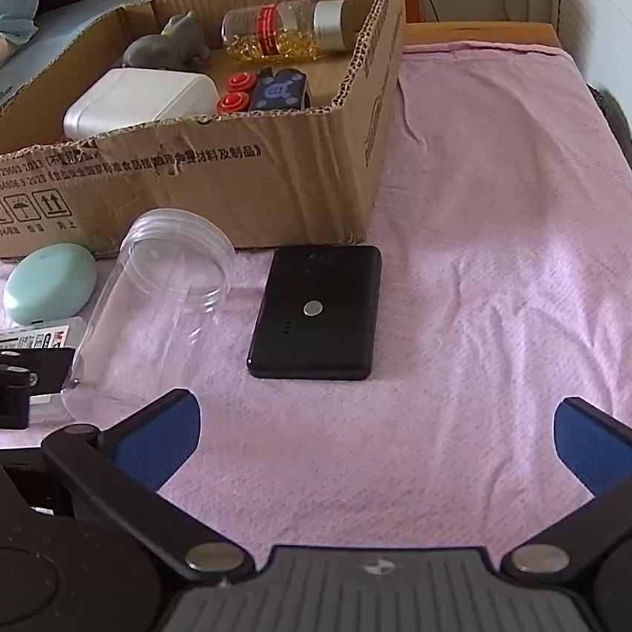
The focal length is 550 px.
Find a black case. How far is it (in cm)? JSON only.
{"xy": [300, 342], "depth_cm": 22.2}
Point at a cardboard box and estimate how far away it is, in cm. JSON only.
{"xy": [276, 177], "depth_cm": 23.0}
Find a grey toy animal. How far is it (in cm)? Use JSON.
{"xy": [181, 44], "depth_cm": 38.3}
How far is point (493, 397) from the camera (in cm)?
20.2
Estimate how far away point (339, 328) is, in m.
0.22
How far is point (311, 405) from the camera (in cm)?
21.0
